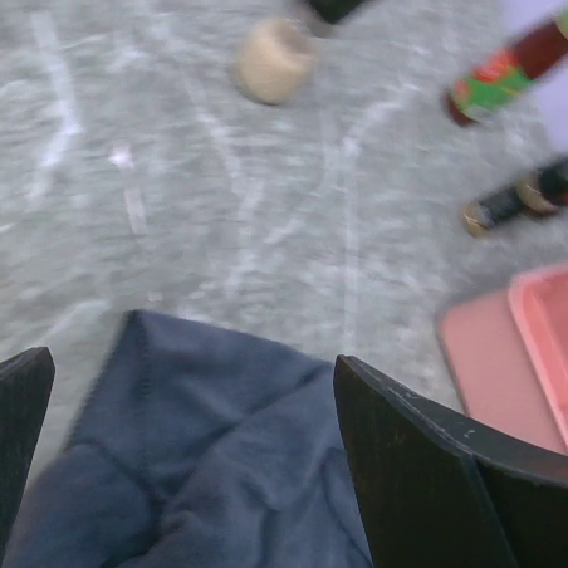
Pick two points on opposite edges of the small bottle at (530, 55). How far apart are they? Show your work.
Real size: about 4.3 cm
Edge pixels: (519, 38), (543, 74)
Size in the image = sqrt((543 - 519)^2 + (74 - 38)^2) = 43 px
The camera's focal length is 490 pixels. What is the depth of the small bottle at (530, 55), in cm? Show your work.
Distance from the camera = focal length * real size / size in the image = 490 * 4.3 / 43 = 49.0 cm
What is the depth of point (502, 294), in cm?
39.1
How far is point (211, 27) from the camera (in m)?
0.430
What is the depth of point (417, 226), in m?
0.479
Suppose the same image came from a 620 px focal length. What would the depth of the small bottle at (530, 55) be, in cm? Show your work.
Distance from the camera = focal length * real size / size in the image = 620 * 4.3 / 43 = 62.0 cm
